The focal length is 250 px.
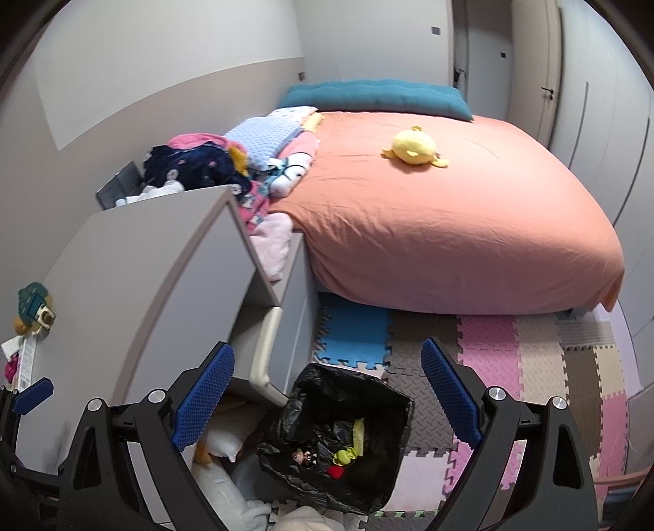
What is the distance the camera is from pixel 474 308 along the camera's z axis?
2.844 ft

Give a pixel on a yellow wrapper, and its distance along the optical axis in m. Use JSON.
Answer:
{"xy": [359, 437], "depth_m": 0.683}

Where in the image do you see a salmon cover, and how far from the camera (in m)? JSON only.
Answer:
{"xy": [449, 213], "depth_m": 0.699}

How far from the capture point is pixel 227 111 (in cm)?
99.6

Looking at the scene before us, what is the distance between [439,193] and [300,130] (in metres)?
0.680

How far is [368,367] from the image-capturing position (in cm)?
88.9

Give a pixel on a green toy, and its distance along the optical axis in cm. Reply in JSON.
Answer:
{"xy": [345, 455], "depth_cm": 65.0}

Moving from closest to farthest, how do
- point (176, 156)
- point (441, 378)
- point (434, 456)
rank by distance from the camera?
1. point (441, 378)
2. point (176, 156)
3. point (434, 456)

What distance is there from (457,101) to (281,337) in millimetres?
1914

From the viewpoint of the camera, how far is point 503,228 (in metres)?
0.654

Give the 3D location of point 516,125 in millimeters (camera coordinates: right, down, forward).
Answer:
(2359, -1857, 2023)

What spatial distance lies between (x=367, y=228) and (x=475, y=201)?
404 millimetres

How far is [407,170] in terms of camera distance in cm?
86.3

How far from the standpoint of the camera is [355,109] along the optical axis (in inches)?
58.53

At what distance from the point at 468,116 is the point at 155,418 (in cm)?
204.5

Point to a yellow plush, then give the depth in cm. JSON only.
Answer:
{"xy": [413, 146], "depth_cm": 83.9}

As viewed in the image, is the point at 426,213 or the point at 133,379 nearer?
the point at 133,379

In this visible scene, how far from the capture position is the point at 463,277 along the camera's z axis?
0.761 metres

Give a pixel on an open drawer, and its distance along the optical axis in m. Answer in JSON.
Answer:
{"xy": [267, 354], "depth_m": 0.510}

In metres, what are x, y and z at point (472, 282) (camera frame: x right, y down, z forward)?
(0.504, 0.025, 0.767)

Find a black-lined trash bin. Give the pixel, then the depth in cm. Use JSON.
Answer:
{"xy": [393, 402], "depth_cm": 61.6}

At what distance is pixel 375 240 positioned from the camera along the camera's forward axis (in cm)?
73.4

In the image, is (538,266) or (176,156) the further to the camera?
(538,266)
